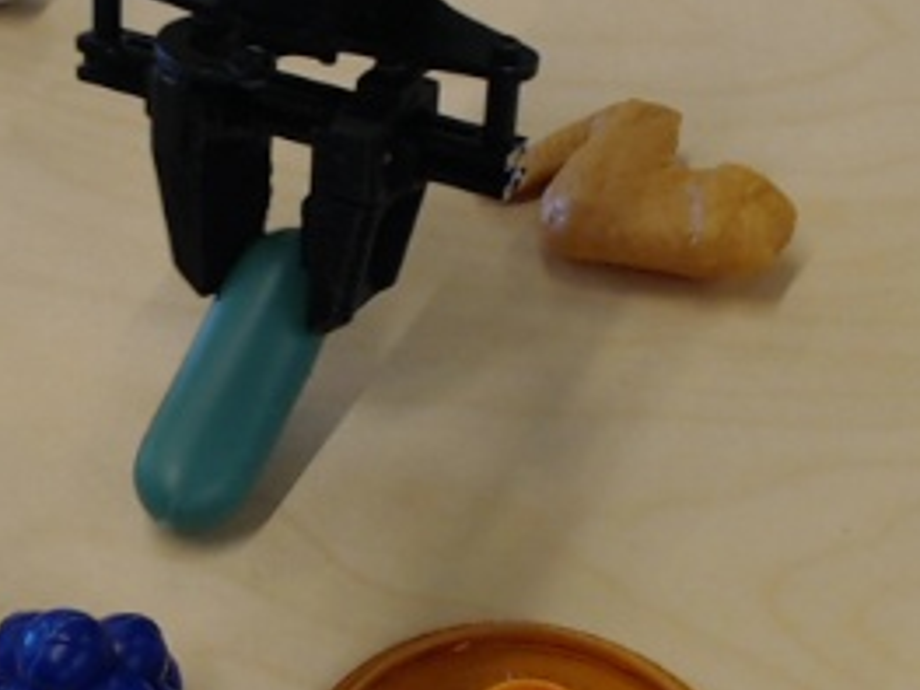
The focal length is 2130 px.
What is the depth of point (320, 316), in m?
0.44
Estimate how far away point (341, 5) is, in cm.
40.7
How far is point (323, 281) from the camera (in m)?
0.44
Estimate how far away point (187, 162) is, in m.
0.44
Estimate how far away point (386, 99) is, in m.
0.41
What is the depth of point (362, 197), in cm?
41.9
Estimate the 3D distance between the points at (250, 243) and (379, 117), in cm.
6.5
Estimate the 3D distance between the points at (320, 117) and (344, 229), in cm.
2.3
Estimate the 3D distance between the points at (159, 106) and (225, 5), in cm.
2.8
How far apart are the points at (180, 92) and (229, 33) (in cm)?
1.9
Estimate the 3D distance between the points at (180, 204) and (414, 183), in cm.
5.0
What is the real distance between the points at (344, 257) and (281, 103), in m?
0.03
